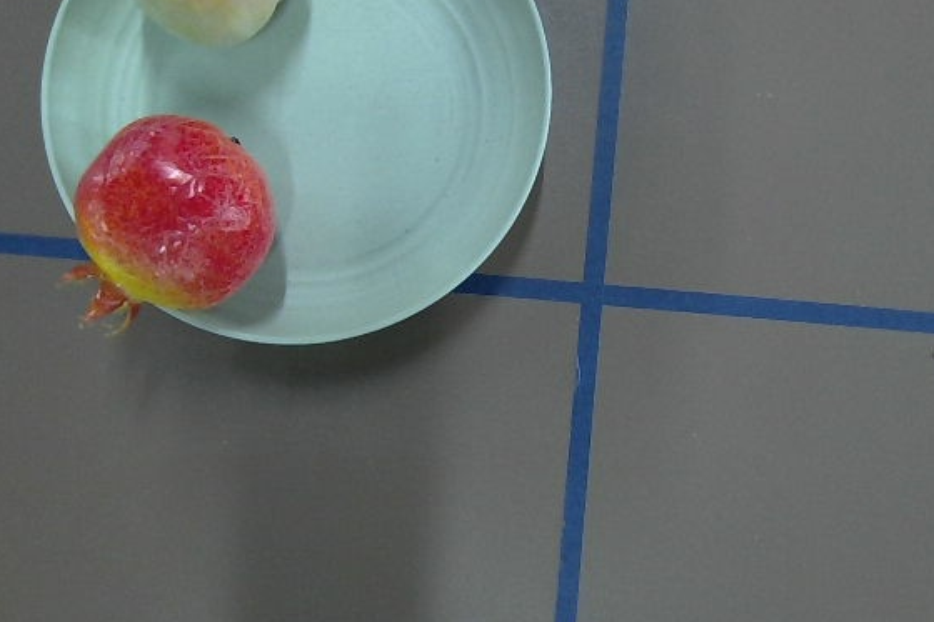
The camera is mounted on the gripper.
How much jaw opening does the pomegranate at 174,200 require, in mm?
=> The pomegranate at 174,200: about 75mm.
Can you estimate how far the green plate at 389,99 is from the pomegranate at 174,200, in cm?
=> approx 12.2cm
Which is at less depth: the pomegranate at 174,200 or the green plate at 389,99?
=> The pomegranate is closest.
